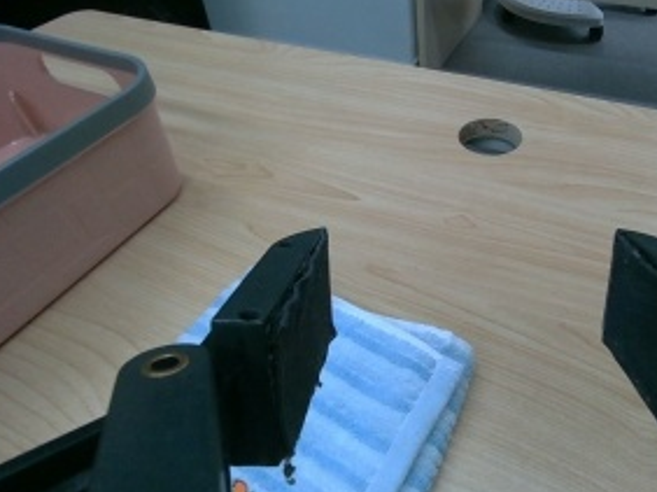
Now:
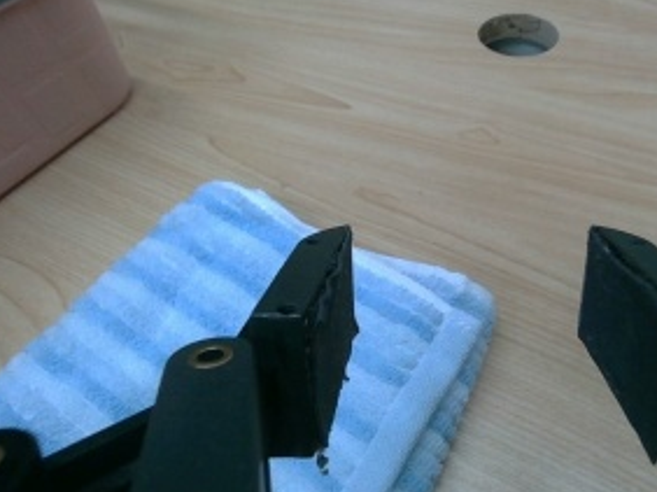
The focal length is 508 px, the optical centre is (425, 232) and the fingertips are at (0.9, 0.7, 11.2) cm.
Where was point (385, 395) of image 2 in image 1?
[396, 419]
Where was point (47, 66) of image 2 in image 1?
[128, 174]
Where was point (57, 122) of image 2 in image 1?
[129, 215]
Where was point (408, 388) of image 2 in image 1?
[413, 413]
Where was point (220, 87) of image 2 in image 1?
[253, 182]
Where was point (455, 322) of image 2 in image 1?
[444, 366]
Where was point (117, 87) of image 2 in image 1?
[172, 184]
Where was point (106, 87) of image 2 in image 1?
[164, 185]
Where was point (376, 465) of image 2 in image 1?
[392, 467]
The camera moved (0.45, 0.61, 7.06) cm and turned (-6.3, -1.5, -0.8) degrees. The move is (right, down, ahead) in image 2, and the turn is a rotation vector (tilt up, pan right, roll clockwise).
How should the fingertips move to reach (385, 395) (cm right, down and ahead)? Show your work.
Same point in image 1: (396, 419)
Lens distortion: small
With the camera's turn undone = (396, 419) rotated by (6.3, 1.5, 0.8) degrees = (408, 357)
Shift in y = 357 - 395 = -38 px
Pixels from centre = 357 - 232 = 125 px
Depth = (focal length * move down - pixels from centre * move ahead) / shift = (508 * 0.61 - 125 * 7.06) / (-38) = (309.88 - 882.5) / (-38) = -572.62 / (-38) = 15.1 cm
Right of the camera = (x - centre x) * depth / focal length = (385 - 425) * 15.1 / 508 = -1.2 cm
Down from the camera = (y - centre y) * depth / focal length = (395 - 232) * 15.1 / 508 = 4.8 cm
From the fingertips = (right, down, depth) - fingertips = (-1.2, 4.8, 15.1) - (0.9, 0.7, 11.2) = (-2.1, 4.1, 3.9) cm
Between the fingers? no
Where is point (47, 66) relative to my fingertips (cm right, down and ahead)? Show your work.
Same point in image 1: (128, 174)
Lens distortion: small
With the camera's turn undone = (128, 174) rotated by (6.3, 1.5, 0.8) degrees = (141, 114)
Shift in x = 141 - 47 = 94 px
Pixels from centre = 141 - 425 = -284 px
Depth = (focal length * move right - pixels from centre * move ahead) / shift = (508 * 0.45 - (-284) * 7.06) / 94 = (228.6 - (-2005.04)) / 94 = 2233.64 / 94 = 23.8 cm
Right of the camera ~ -17.9 cm
Down from the camera ~ -7.9 cm
From the fingertips = (right, down, depth) - fingertips = (-17.9, -7.9, 23.8) - (0.9, 0.7, 11.2) = (-18.8, -8.6, 12.6) cm
Between the fingers? no
